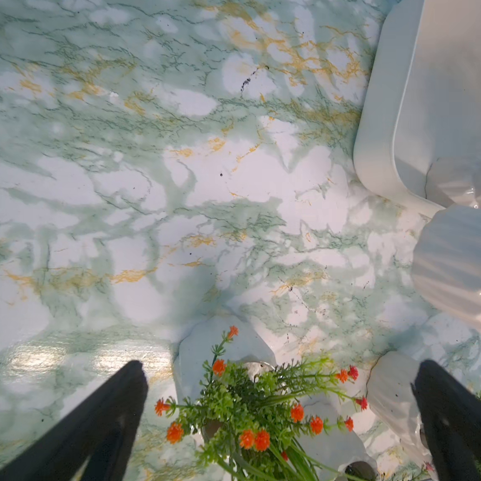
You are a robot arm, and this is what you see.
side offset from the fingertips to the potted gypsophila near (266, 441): Left: 0.4cm
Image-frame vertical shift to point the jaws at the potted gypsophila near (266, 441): Down
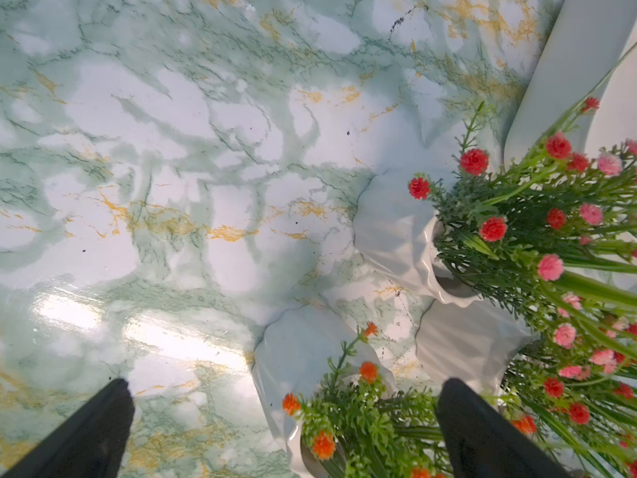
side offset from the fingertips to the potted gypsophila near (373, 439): Right: 4.0cm
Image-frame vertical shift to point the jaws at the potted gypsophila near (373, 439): Down
